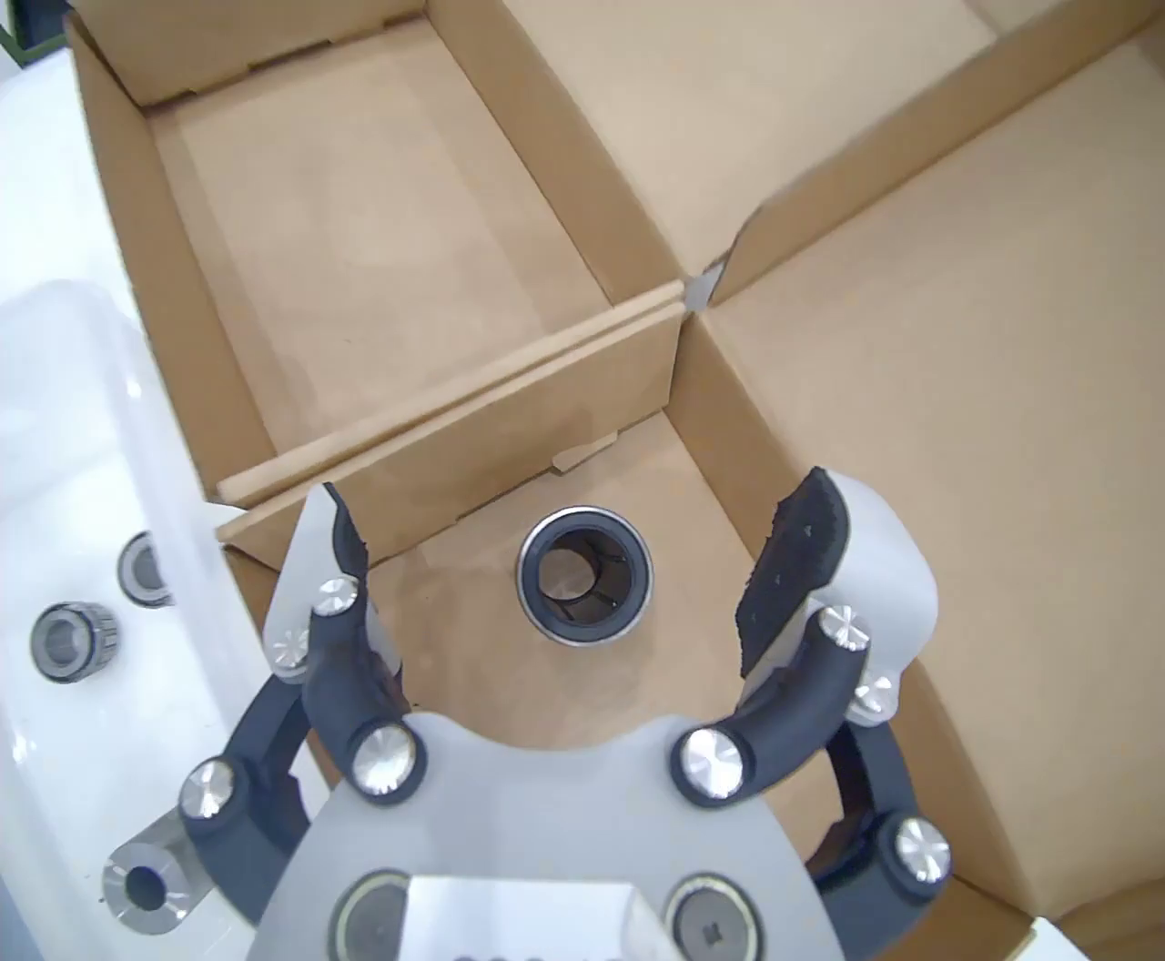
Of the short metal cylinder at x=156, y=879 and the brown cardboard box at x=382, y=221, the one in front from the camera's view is the short metal cylinder.
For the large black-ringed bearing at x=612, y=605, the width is 4.9 centimeters.
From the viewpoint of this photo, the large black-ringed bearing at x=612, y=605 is 16.6 centimeters away.
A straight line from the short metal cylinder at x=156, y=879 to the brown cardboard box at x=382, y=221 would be 32.1 centimeters long.
